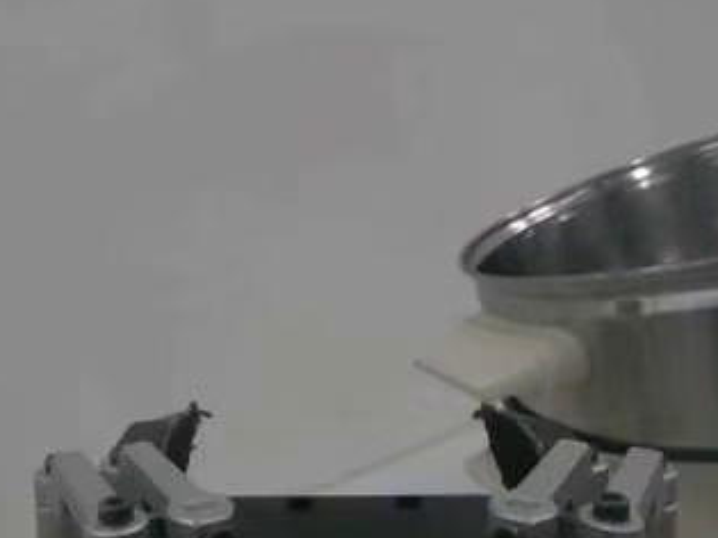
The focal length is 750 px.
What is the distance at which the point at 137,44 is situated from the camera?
654 mm

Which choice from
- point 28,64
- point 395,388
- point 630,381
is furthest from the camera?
point 395,388

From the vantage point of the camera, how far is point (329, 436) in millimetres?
727

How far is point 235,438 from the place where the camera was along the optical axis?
713 mm

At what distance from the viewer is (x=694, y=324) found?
0.833 ft

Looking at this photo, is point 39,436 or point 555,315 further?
point 39,436

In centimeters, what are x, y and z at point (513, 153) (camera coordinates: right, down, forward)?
(14.3, -10.7, 70.9)

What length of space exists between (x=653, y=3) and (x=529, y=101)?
0.473 ft

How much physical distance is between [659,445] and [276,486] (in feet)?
1.670

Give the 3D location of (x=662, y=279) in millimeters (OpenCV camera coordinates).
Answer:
(100, 3, 256)

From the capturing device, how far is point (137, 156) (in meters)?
0.667

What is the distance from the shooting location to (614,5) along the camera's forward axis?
701 mm

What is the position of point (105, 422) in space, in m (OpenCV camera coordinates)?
(-0.239, 0.145, 0.693)

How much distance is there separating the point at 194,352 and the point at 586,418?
0.470m

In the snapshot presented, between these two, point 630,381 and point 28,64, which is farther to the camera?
point 28,64

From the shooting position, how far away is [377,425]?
0.732m

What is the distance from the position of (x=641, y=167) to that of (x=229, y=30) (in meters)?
0.380

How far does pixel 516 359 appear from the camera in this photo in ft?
0.960

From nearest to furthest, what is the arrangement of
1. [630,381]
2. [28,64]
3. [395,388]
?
[630,381] < [28,64] < [395,388]

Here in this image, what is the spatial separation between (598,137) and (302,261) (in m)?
0.299

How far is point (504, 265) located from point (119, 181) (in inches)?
15.42

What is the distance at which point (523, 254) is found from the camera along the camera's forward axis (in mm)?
442
